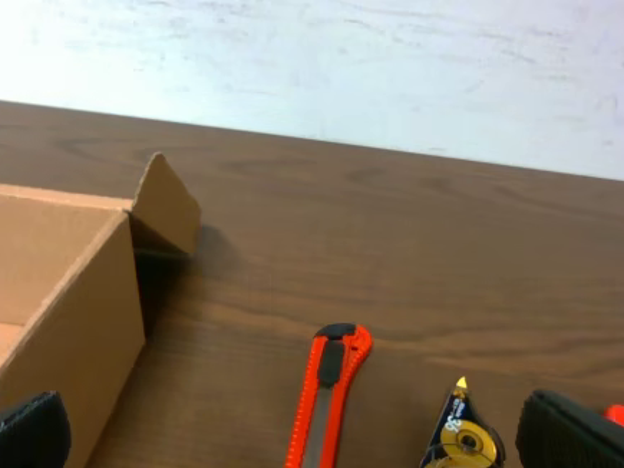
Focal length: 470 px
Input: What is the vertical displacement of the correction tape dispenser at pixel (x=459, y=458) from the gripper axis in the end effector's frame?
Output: Down: 12.2cm.
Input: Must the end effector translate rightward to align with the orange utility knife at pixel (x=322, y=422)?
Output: Yes.
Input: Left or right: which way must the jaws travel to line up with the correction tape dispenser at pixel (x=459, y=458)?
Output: Right.
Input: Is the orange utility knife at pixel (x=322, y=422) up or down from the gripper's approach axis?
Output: Down.
